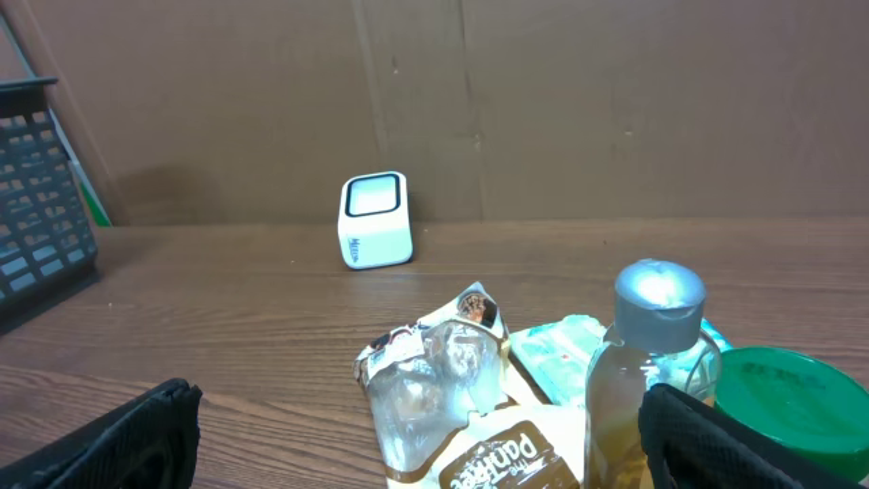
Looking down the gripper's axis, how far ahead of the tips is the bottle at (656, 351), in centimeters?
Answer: 6.5
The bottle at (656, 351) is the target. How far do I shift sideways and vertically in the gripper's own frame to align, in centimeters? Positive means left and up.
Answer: -8.6, -3.7
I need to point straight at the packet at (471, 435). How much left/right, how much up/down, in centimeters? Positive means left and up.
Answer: -2.4, -14.7
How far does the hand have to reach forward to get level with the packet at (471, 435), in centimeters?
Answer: 12.4
